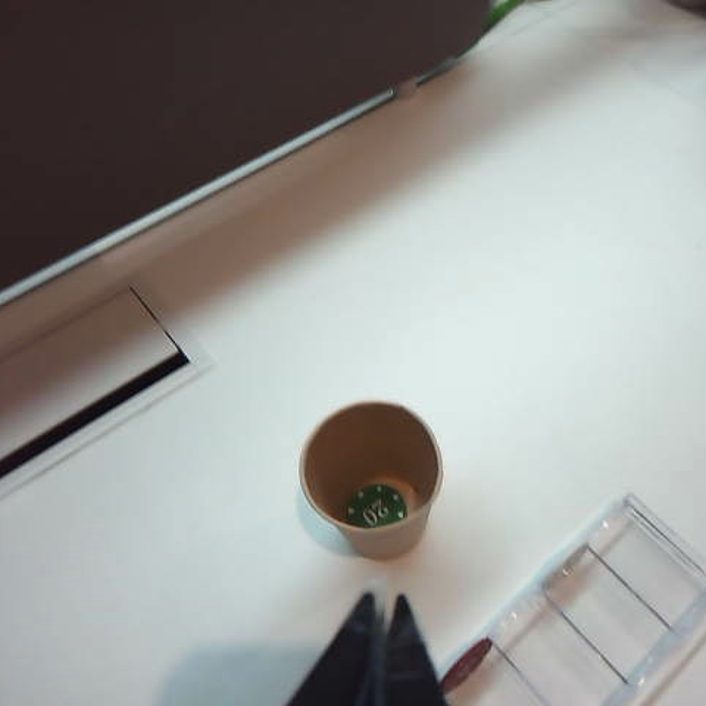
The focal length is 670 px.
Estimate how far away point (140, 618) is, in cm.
39.5
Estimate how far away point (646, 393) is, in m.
0.477
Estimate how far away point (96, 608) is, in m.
0.397
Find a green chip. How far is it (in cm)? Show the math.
Location: (377, 506)
Opposite edges: (347, 505), (405, 505)
Size in pixels = 405 − 347 = 58 px
Actual size ≈ 3.6 cm
Distance from the camera = focal length × actual size ÷ size in pixels = 670 × 3.6 ÷ 58 = 41.6 cm
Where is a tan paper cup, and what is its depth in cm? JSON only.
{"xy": [372, 441], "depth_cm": 40.0}
